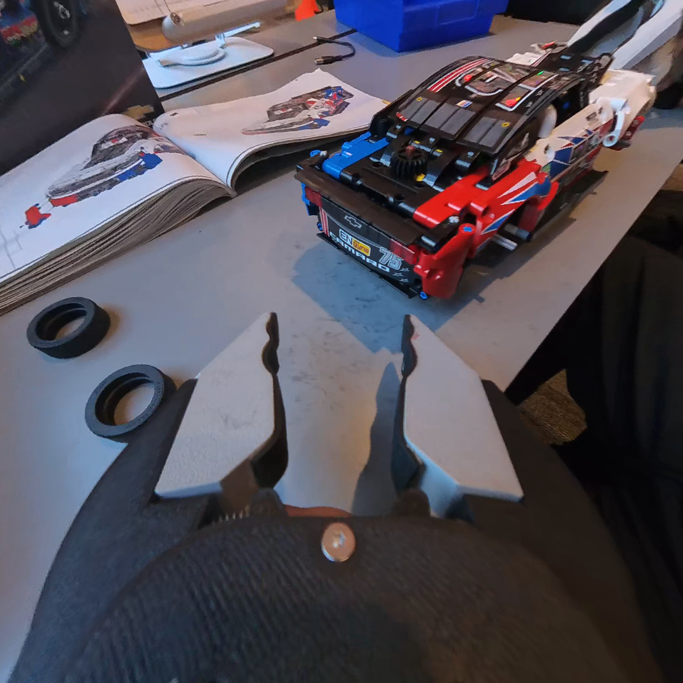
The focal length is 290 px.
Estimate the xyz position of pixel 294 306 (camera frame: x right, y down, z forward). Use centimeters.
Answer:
(-3.4, -2.5, 20.6)

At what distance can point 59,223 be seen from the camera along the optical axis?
233 mm

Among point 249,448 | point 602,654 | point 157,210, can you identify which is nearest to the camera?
point 602,654

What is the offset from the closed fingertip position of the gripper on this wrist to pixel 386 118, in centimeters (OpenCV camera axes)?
(2.9, -12.8, 3.2)

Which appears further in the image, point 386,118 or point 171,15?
point 171,15

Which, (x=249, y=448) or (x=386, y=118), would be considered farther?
(x=386, y=118)

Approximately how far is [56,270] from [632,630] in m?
0.335

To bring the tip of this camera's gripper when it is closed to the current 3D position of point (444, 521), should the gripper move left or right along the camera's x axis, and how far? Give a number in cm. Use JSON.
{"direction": "right", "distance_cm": 1.9}

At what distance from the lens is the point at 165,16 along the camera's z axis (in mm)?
364

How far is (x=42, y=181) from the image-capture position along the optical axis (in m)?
0.269

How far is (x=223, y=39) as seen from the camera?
0.533 meters

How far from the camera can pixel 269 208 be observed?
26.9 centimetres

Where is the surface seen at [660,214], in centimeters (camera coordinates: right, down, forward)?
(67.9, -27.0, 61.0)

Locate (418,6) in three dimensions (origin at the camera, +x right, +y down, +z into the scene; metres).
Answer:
(0.118, -0.512, 0.438)

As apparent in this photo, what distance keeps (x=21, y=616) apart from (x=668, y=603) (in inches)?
14.16

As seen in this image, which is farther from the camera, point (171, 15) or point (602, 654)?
point (171, 15)

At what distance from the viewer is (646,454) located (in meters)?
0.226

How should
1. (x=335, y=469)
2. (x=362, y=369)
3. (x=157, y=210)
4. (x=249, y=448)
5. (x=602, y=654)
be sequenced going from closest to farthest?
1. (x=602, y=654)
2. (x=249, y=448)
3. (x=335, y=469)
4. (x=362, y=369)
5. (x=157, y=210)

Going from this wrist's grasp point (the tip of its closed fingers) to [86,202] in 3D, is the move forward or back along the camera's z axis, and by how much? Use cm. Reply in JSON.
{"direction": "forward", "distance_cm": 9.3}

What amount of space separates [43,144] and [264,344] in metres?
0.423

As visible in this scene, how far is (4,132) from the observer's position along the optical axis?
0.292 metres

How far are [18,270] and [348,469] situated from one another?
0.274 metres

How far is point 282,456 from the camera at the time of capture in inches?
3.05

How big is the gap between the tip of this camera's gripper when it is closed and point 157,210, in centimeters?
20.5

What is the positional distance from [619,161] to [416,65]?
1.129 ft

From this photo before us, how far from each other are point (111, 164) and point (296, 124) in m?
0.203

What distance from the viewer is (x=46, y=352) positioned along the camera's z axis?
0.184 meters
